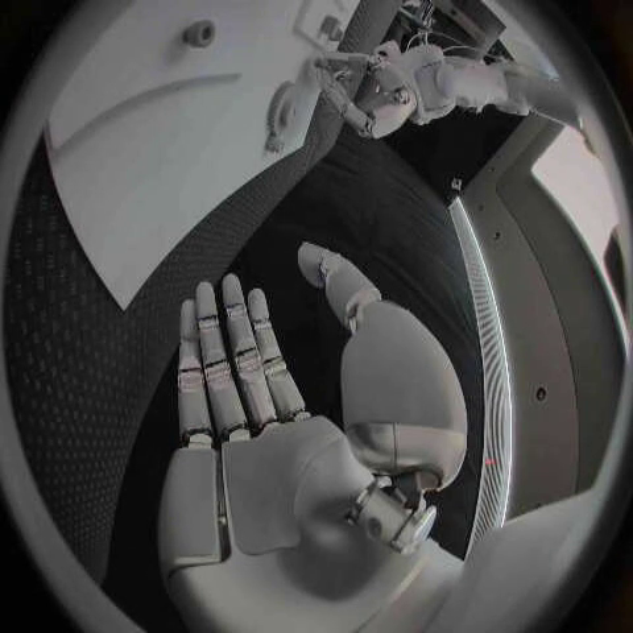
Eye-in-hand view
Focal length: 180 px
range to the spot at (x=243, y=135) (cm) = 14.1
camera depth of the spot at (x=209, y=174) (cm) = 13.3
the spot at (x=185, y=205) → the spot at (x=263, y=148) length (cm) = 12.8
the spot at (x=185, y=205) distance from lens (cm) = 12.5
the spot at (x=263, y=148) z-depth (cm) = 19.0
